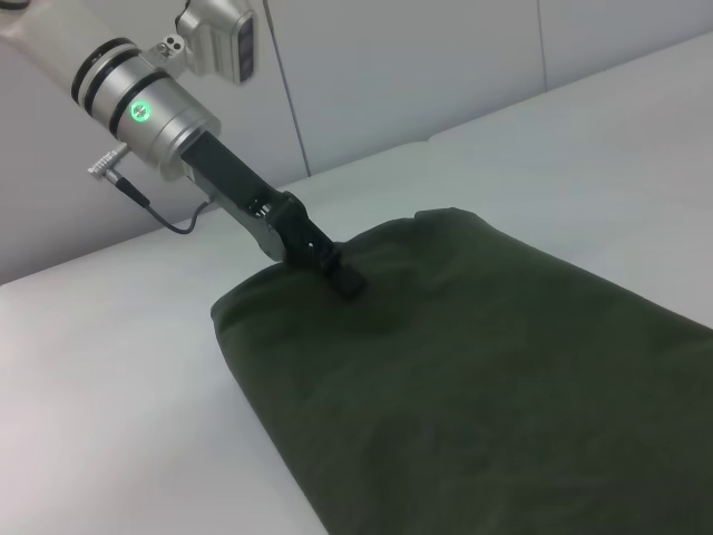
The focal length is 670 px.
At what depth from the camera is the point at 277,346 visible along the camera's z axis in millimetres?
476

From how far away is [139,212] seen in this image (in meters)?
0.822

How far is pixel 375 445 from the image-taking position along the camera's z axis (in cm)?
36.4

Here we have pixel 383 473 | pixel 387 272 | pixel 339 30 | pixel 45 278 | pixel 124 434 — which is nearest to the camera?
pixel 383 473

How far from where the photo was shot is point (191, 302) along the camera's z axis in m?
0.593

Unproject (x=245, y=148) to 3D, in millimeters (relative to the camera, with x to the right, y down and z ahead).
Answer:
(-147, -152, 848)

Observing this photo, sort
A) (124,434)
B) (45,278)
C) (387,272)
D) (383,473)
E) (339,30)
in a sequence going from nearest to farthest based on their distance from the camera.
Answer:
(383,473) < (124,434) < (387,272) < (45,278) < (339,30)

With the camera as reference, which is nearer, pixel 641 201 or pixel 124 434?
pixel 124 434

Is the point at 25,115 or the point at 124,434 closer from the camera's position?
the point at 124,434

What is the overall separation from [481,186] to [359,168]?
0.206 meters

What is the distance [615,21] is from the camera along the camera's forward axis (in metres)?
1.008

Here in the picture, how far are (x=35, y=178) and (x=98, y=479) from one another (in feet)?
1.584

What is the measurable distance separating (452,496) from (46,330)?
0.440 m

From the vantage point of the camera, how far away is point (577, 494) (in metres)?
0.302

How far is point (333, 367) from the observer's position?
1.450 feet

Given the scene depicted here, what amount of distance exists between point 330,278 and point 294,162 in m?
0.405

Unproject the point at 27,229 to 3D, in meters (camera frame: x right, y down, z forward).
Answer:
(-0.384, -0.047, 0.780)

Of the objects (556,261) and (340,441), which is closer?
(340,441)

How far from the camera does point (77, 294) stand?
0.671m

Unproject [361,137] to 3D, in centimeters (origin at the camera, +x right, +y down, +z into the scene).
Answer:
(-0.2, -17.7, 90.4)

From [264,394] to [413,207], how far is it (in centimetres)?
30.9

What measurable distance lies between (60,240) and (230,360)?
42.5cm

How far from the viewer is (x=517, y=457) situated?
0.333 metres
